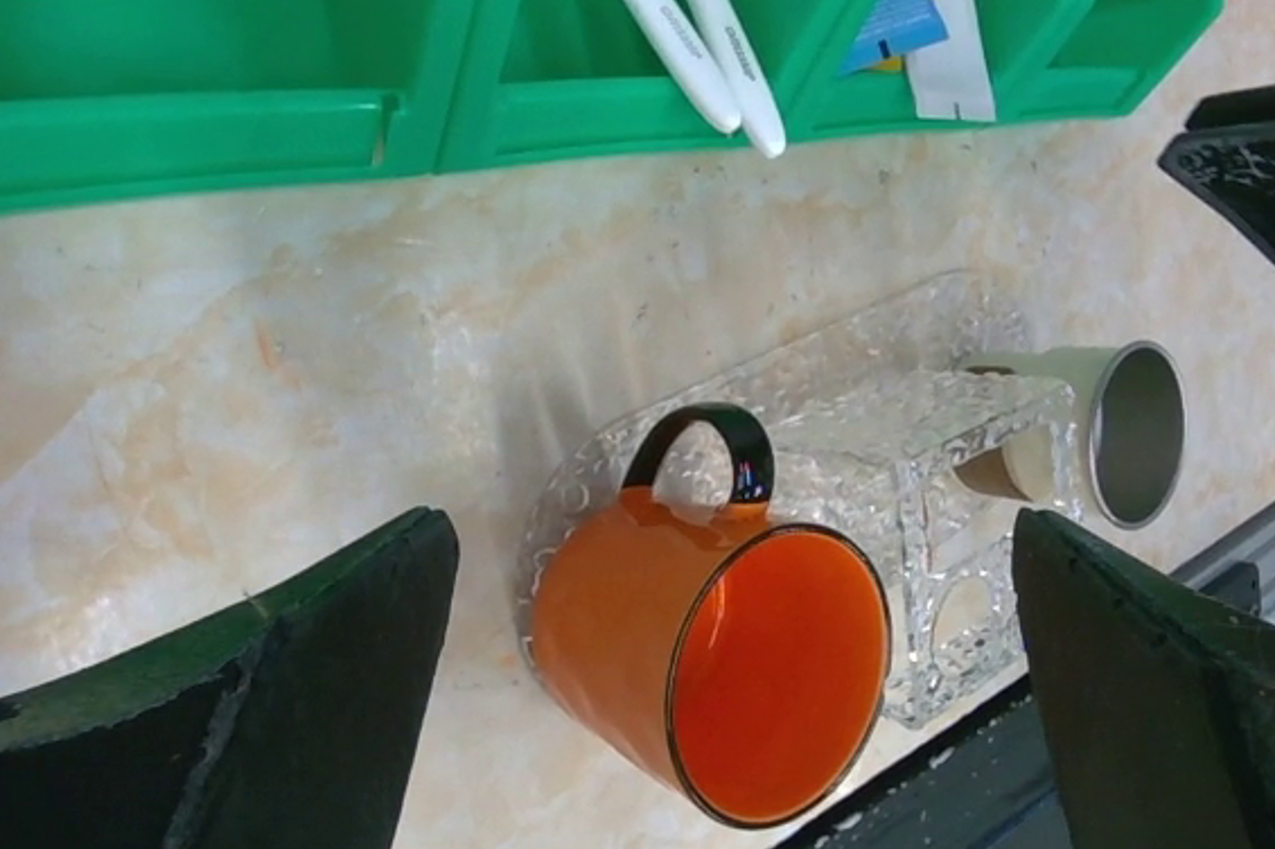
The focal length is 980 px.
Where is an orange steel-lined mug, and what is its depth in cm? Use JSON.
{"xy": [689, 622], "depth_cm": 25.7}
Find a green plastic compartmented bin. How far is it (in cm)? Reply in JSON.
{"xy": [98, 30], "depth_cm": 24.0}
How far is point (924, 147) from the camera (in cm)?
43.5
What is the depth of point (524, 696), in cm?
33.1
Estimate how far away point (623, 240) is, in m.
0.342
